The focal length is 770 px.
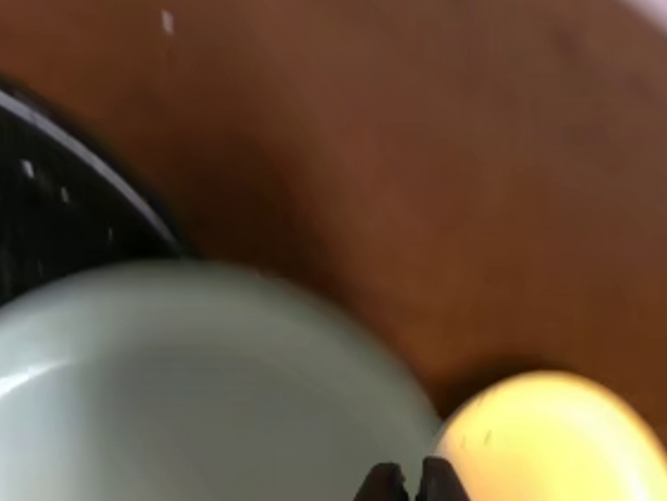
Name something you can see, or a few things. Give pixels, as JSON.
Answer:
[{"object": "pale mint plate", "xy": [100, 464]}]

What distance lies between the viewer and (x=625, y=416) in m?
0.371

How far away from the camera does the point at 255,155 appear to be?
13.83 inches

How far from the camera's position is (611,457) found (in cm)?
37.0

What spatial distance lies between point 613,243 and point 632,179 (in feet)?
0.189

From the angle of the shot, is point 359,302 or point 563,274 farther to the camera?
point 563,274

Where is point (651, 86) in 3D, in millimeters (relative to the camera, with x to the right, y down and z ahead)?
(228, -118, 533)

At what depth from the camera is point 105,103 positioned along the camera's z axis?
12.72 inches

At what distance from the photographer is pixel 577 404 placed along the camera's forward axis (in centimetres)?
36.1

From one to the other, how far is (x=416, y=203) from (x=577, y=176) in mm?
130

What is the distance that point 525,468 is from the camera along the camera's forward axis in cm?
35.4

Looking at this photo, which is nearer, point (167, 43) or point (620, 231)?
point (167, 43)

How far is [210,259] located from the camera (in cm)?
32.4

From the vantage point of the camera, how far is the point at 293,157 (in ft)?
1.182

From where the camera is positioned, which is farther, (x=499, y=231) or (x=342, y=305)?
(x=499, y=231)

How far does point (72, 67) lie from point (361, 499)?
27.9 cm

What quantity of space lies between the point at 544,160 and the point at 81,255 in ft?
0.899

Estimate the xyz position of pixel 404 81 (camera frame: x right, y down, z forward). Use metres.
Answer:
(0.039, -0.091, 0.412)
